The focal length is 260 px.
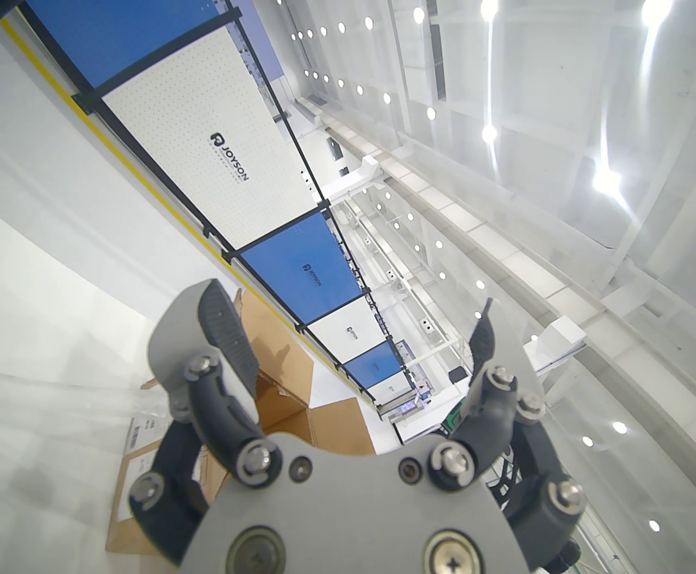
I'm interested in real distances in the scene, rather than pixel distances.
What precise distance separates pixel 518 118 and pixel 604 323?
4051 millimetres

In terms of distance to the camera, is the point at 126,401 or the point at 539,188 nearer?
the point at 126,401

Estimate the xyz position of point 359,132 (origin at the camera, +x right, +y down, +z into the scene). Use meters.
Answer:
(0.148, -5.222, 8.652)

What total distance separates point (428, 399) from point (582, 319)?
12.537 feet

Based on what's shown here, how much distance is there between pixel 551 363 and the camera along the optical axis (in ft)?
16.194

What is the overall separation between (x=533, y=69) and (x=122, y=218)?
19.340ft

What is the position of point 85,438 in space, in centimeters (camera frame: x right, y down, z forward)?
(-35.3, 19.8, 31.1)

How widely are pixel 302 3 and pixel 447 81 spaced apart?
6012 mm

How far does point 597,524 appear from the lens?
16.733 feet

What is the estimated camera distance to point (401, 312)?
8.038 metres

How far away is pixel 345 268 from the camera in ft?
10.519

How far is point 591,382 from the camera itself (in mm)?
4972

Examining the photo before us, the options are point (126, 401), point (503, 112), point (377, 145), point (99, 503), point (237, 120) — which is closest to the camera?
point (99, 503)

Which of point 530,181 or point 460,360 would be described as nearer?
point 530,181

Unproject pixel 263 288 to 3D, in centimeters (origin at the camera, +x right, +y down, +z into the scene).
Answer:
(-108.0, 2.1, 307.7)

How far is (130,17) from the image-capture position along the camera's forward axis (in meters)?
1.352

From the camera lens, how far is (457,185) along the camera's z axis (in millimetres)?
6687

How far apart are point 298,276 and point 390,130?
22.231 ft

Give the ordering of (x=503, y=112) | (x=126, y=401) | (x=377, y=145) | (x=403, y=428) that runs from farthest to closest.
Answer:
(x=377, y=145) → (x=403, y=428) → (x=503, y=112) → (x=126, y=401)

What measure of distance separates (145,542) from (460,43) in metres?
7.021

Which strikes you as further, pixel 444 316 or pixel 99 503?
pixel 444 316

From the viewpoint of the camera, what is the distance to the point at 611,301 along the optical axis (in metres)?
4.374

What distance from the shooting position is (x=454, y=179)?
262.06 inches
